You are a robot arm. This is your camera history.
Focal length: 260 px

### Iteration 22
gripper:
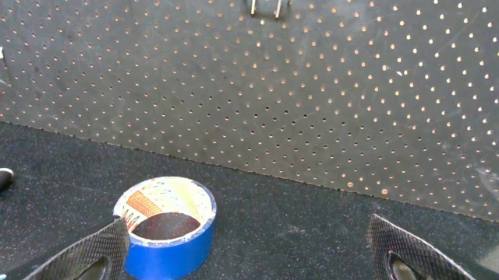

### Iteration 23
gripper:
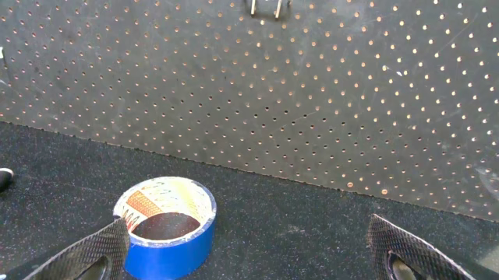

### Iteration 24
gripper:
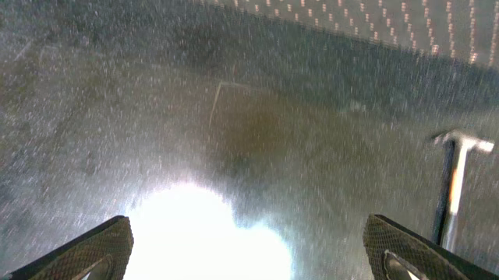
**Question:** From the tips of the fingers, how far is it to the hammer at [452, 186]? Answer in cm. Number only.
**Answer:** 33.3

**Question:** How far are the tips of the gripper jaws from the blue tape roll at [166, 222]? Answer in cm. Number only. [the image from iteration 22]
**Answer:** 21.5

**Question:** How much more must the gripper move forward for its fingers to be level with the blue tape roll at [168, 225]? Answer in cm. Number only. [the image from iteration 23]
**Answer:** 12.8

